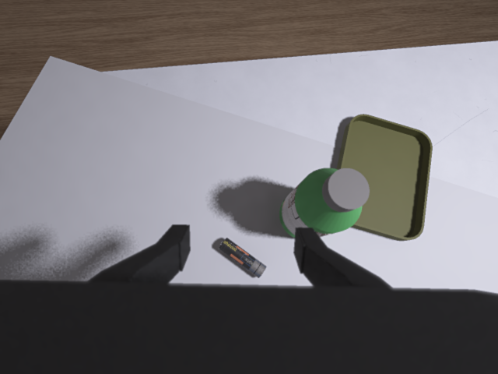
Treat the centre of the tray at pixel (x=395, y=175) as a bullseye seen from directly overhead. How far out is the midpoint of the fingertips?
7.5 in
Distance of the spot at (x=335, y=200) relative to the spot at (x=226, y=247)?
5.1 in
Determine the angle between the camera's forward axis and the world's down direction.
16 degrees
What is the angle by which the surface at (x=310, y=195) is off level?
59 degrees
